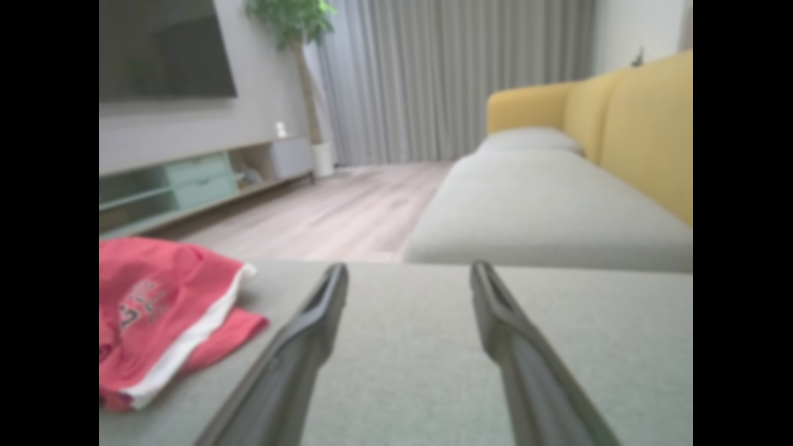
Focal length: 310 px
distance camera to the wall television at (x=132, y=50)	1.9 metres
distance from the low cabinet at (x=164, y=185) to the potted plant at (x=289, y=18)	2.0 metres
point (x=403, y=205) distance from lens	2.1 metres
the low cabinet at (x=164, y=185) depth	1.9 metres
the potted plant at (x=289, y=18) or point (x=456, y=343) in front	point (x=456, y=343)
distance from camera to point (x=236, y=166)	2.6 metres
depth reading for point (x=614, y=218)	0.6 metres
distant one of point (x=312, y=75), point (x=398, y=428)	point (x=312, y=75)
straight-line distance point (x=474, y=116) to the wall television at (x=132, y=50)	2.9 metres
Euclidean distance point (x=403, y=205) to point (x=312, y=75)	2.5 metres
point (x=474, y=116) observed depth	3.4 metres
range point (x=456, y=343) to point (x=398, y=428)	0.1 metres
